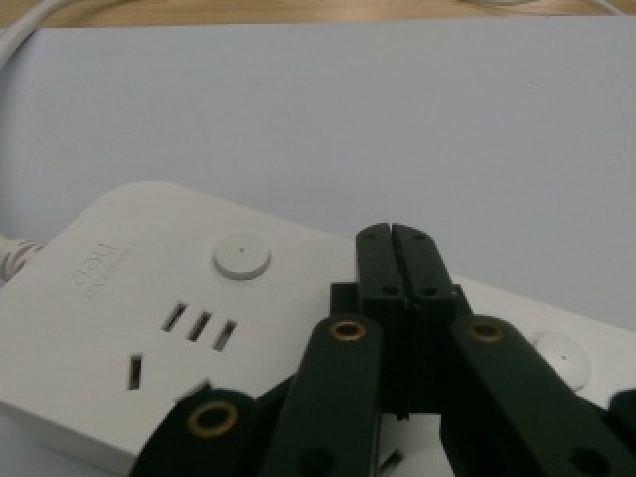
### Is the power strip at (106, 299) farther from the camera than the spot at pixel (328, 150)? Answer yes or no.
no

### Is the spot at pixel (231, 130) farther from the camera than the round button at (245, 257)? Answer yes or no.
yes

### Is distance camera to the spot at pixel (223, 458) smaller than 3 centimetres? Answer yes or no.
no

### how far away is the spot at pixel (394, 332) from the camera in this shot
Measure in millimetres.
76 millimetres

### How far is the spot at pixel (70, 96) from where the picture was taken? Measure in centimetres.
20.3 centimetres

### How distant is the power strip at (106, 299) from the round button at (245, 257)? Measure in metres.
0.033 metres

